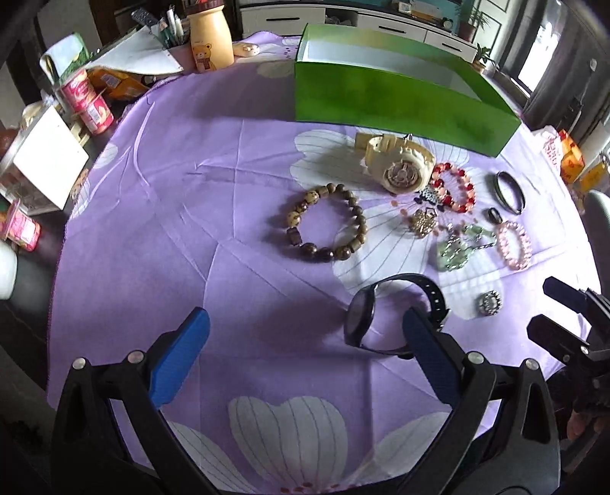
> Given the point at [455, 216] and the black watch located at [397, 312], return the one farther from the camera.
point at [455, 216]
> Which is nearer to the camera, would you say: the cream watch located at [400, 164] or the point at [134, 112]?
cream watch located at [400, 164]
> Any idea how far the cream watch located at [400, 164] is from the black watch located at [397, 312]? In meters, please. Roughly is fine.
0.11
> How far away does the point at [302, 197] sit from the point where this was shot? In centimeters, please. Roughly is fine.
19
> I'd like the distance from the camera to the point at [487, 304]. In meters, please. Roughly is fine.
0.15
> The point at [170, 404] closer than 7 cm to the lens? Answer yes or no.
No
